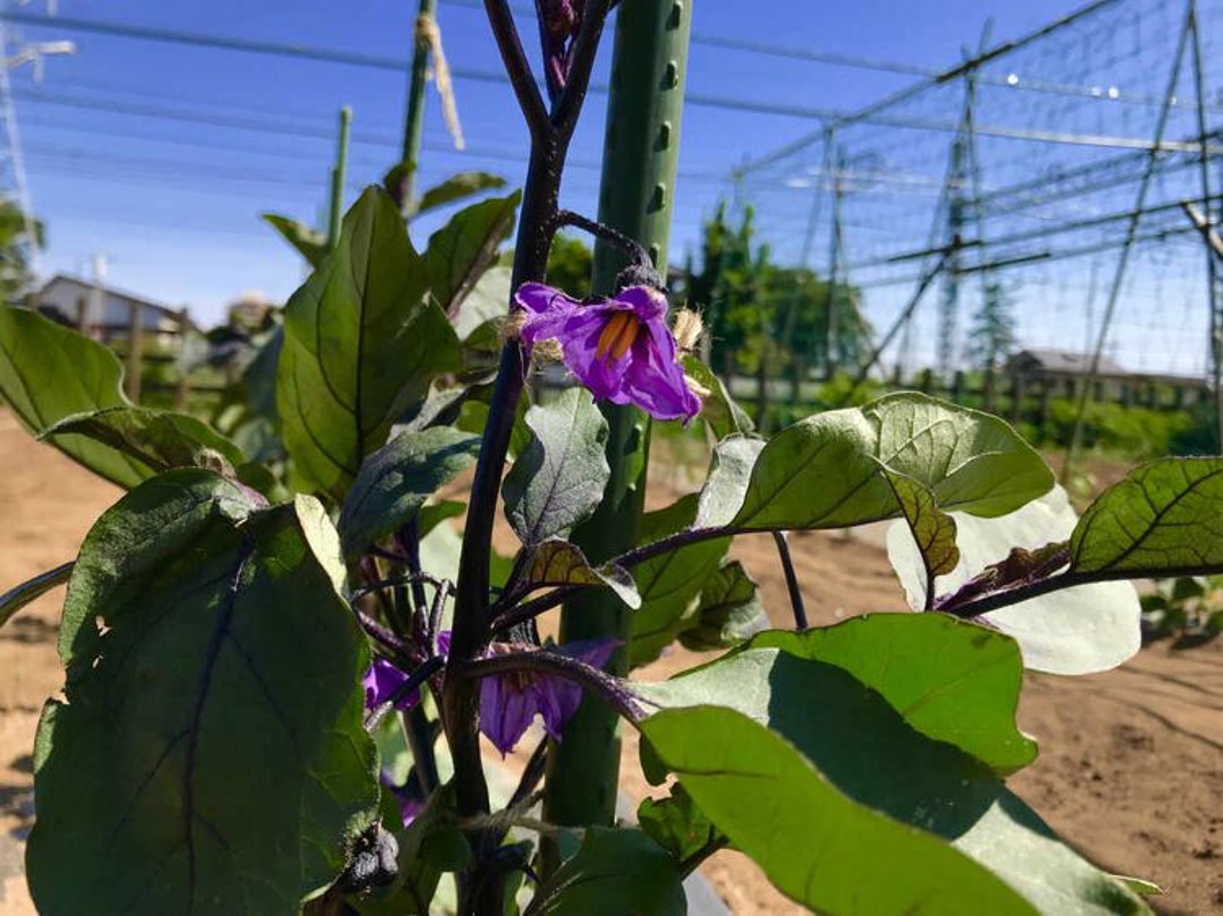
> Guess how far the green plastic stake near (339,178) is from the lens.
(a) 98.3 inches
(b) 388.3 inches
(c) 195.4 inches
(a)
